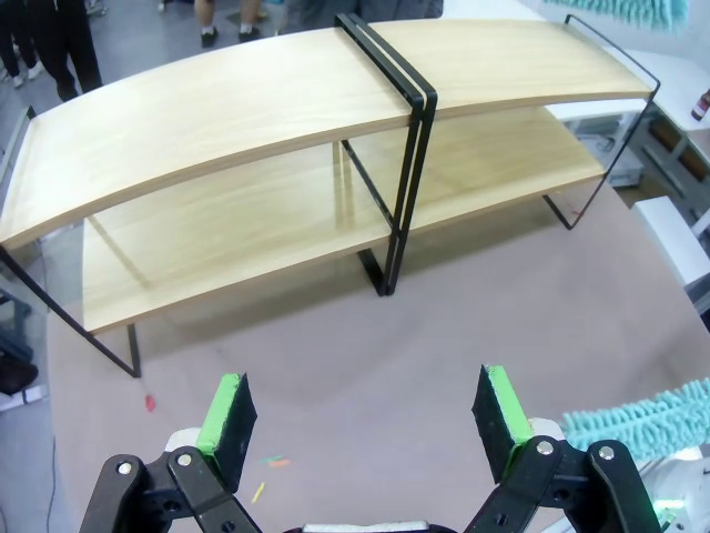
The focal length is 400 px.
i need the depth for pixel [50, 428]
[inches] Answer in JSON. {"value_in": 46.0}
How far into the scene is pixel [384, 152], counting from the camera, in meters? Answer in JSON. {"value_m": 0.563}
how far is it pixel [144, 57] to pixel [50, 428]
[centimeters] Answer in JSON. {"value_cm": 237.5}
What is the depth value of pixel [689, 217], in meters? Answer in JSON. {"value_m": 1.804}
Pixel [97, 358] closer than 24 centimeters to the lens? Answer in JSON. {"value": false}
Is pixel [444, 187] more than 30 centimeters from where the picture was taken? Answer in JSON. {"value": true}
